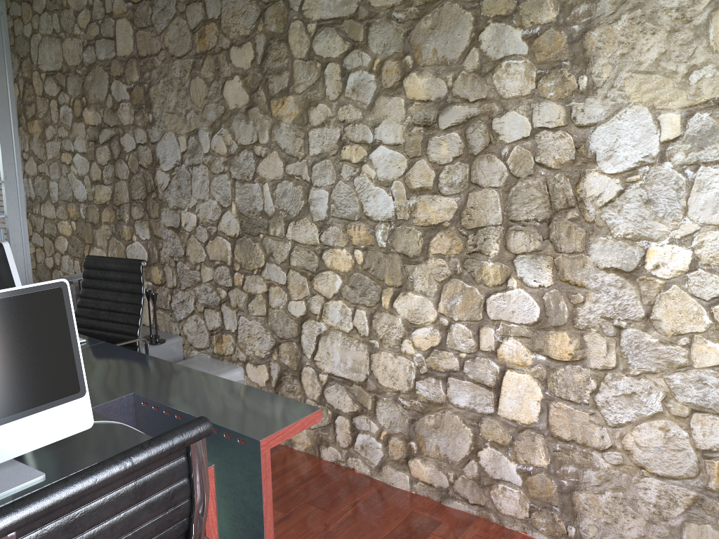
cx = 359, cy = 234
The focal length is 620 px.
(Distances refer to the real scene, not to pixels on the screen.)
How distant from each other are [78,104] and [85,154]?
0.33m

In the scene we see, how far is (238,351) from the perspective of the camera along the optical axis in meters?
3.43

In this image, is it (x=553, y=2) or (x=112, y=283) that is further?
(x=112, y=283)

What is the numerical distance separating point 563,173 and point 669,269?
18.8 inches

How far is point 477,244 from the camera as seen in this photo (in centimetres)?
247

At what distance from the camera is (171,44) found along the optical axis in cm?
346

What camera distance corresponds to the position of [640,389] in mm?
2151

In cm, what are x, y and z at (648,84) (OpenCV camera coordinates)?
(94, -49, 202)

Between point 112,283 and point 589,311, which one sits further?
point 112,283

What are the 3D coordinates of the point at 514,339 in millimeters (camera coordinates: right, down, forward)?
(601, 406, 2414)

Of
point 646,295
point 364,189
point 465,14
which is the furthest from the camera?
point 364,189

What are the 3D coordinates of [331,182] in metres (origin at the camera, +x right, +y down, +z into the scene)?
(-0.13, -0.24, 2.88)

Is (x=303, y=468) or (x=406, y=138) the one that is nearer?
(x=406, y=138)

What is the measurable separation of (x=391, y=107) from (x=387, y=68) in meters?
0.16

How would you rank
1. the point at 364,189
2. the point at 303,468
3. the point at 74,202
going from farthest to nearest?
the point at 74,202 > the point at 303,468 > the point at 364,189

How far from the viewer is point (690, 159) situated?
197 centimetres

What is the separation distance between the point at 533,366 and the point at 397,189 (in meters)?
0.91

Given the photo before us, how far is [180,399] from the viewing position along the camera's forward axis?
2.07m

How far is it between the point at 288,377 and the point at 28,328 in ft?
5.76

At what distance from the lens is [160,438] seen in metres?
1.16

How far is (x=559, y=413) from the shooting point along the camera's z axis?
2.35 m

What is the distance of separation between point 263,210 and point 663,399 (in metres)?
1.99

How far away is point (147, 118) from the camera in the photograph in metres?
3.66
